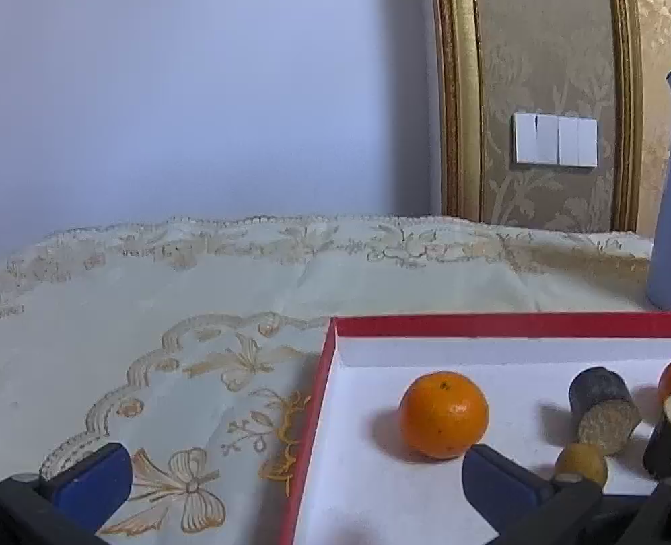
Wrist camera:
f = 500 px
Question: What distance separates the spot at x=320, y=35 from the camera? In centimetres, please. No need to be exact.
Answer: 86 centimetres.

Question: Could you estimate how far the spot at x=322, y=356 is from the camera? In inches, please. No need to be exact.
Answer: 11 inches.

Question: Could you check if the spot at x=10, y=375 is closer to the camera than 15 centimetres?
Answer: No.

